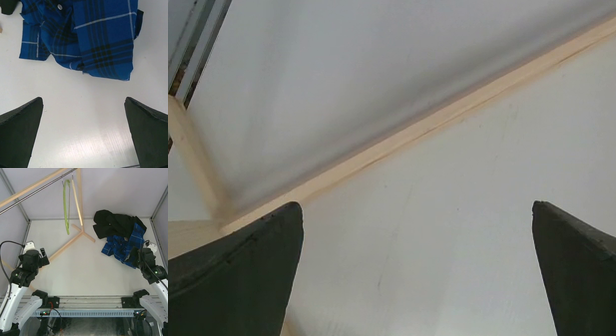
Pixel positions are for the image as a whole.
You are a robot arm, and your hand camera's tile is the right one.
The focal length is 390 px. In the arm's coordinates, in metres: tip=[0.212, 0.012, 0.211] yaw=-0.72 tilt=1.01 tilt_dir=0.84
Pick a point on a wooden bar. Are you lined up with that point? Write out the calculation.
Wooden bar: at (371, 154)
Going straight down, the gripper lands at: (417, 214)
Error right in the picture: about -0.037 m
Error up in the picture: about 0.051 m
Picture right, in the arm's axes = (cos(yaw), sin(yaw)) = (cos(-0.72), sin(-0.72)) = (0.752, -0.659)
Picture up, in the arm's axes = (-sin(yaw), cos(yaw)) = (0.659, 0.752)
Move = error right * picture right + error up * picture up = -0.037 * (0.752, -0.659) + 0.051 * (0.659, 0.752) = (0.006, 0.063) m
Goal = tip + move = (0.212, 0.012) + (0.006, 0.063) = (0.218, 0.075) m
Distance to move = sqrt(0.006^2 + 0.063^2) = 0.063 m
Lined up (within 0.02 m)? 0.063 >= 0.02, so no
